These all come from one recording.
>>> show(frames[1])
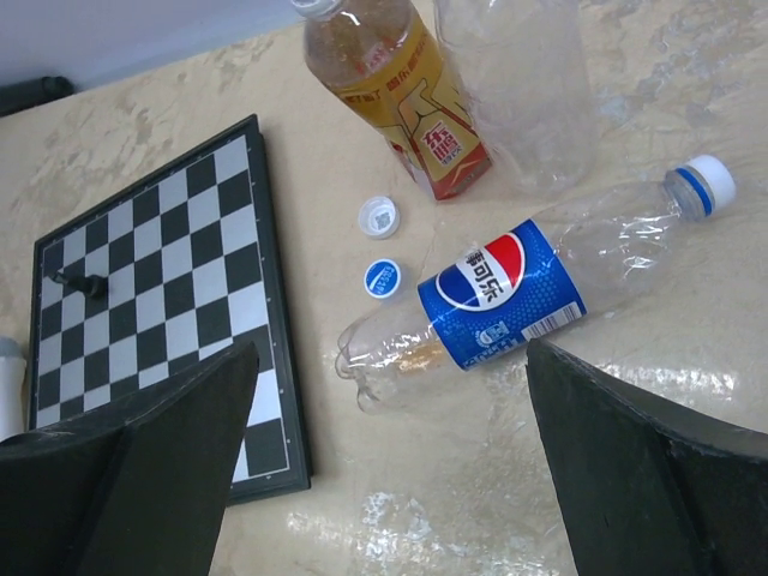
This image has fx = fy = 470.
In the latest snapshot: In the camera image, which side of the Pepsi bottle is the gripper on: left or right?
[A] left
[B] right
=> A
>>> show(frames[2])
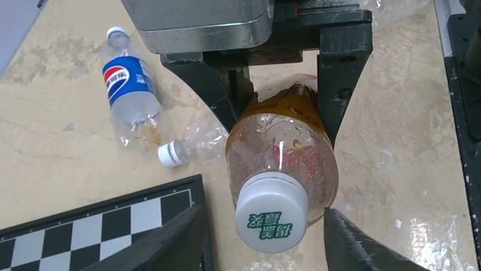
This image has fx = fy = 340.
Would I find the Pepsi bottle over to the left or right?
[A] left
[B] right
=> A
